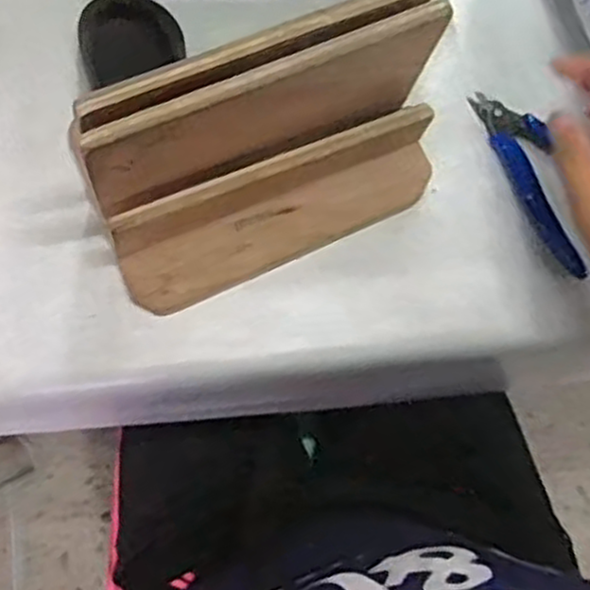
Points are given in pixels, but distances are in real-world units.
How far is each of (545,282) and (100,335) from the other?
0.854ft

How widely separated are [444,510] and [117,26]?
403 mm

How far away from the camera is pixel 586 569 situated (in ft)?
4.152

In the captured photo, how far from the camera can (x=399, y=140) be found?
454 millimetres

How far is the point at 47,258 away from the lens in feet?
1.426

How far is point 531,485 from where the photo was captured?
0.620 m

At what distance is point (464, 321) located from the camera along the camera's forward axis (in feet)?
1.500

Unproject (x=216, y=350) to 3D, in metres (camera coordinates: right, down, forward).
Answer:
(-0.049, 0.030, 0.444)

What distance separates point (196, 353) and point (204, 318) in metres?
0.021

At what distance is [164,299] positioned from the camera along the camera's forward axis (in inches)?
17.12

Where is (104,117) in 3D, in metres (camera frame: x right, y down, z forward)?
(-0.095, -0.088, 0.350)

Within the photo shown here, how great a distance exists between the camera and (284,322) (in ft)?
1.476

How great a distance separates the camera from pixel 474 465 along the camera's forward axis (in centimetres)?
59.9

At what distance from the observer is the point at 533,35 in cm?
52.3

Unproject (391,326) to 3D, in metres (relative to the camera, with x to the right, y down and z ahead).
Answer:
(0.052, 0.015, 0.455)
